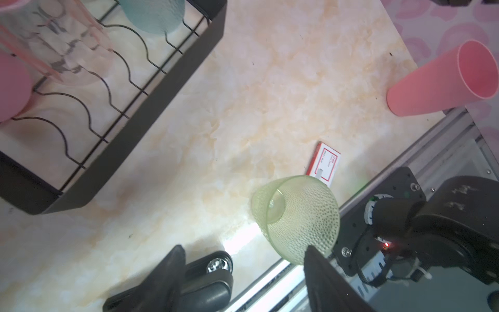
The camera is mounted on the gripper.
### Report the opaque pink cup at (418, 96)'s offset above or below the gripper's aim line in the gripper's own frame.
up by 0.041 m

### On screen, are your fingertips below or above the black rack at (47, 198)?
below

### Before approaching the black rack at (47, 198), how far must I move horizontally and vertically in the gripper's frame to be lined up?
left by 0.194 m, down by 0.025 m

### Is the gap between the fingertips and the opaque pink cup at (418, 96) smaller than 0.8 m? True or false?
true

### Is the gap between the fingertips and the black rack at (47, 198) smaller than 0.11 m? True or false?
false

